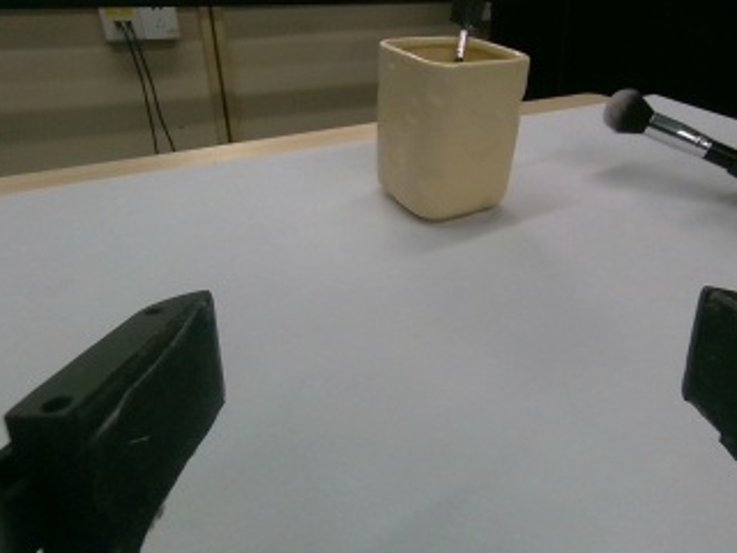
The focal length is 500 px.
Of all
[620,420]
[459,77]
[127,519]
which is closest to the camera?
[127,519]

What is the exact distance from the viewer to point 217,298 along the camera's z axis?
0.926ft

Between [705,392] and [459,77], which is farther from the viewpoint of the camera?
[459,77]

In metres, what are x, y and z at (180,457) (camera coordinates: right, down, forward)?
(-0.029, 0.028, 0.079)

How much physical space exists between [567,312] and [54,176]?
44.6 cm

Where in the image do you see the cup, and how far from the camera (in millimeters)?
[450, 123], 308 millimeters

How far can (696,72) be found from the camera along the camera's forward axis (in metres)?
1.05

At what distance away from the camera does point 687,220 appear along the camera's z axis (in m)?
0.37

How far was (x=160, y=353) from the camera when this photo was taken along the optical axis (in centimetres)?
7.5

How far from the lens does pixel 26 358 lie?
244mm

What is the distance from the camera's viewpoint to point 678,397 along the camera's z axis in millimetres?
221

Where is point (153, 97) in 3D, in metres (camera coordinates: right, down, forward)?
(-0.570, -0.476, 1.369)

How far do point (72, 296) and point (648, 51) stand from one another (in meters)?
1.33

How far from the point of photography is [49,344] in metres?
0.25

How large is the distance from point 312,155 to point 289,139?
0.354 ft

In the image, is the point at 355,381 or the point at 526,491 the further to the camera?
the point at 355,381

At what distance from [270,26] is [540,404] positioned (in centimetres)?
150.2

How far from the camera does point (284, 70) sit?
153.5 centimetres
